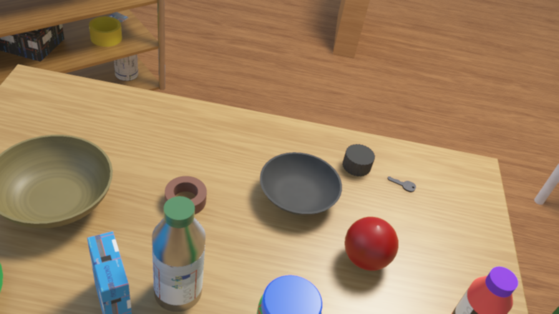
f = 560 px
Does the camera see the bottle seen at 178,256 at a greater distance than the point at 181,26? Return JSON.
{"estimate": false}
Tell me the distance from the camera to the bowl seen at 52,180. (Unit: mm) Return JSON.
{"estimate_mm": 743}
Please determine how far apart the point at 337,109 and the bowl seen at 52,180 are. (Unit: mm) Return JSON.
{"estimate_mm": 1284}
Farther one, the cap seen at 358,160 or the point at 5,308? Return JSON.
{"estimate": "cap seen at 358,160"}
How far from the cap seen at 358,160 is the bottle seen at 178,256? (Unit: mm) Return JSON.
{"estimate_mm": 346}
